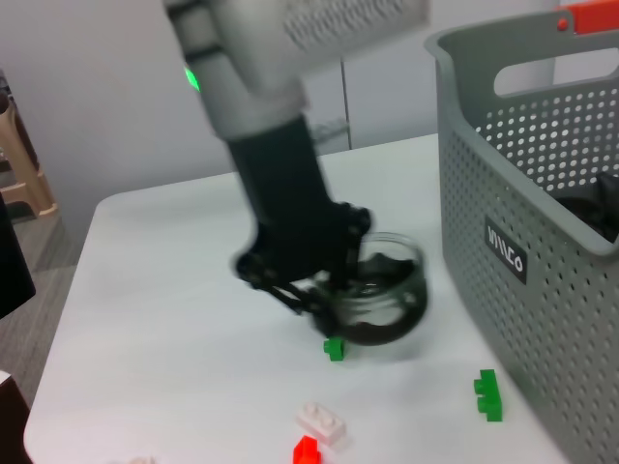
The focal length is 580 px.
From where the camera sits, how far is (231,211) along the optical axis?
0.652 m

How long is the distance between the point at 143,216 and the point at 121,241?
5.3 centimetres

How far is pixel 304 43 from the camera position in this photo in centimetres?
26.7

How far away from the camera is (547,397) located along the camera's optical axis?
1.120 ft

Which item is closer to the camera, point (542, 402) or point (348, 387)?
point (542, 402)

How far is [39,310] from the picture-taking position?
1814mm

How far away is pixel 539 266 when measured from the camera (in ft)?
1.027

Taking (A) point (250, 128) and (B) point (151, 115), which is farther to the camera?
(B) point (151, 115)

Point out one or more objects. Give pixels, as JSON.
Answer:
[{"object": "teacup", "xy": [382, 295]}]

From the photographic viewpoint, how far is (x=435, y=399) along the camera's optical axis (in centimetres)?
39.5

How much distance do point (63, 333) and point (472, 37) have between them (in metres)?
0.415

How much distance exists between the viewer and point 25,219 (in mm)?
2309

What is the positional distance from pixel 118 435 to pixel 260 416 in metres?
0.098

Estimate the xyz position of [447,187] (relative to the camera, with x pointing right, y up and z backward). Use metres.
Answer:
(0.100, 0.037, -0.446)

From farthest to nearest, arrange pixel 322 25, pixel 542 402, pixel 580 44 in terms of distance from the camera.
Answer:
pixel 580 44 → pixel 542 402 → pixel 322 25

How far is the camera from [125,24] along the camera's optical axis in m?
0.659

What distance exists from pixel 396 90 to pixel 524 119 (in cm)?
27.3

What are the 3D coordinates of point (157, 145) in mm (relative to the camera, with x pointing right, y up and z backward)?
(-198, 112, -735)
